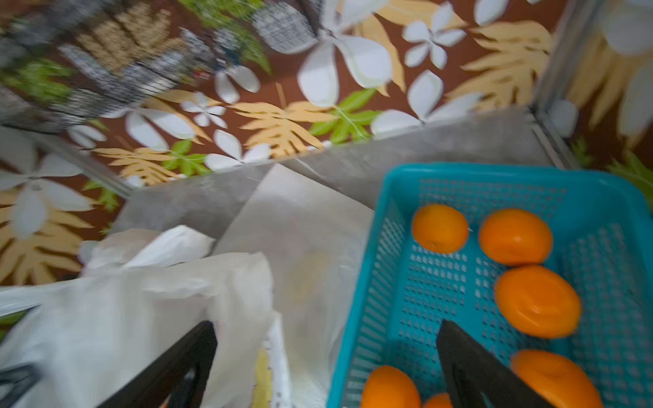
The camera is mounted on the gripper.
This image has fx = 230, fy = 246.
- the teal basket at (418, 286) left-right relation to gripper: right
- axial distance tip to the orange at (515, 237) (millimetres): 177
- jaw tips to the plastic bag at (298, 221) forward along the approach axis (millimetres): 336
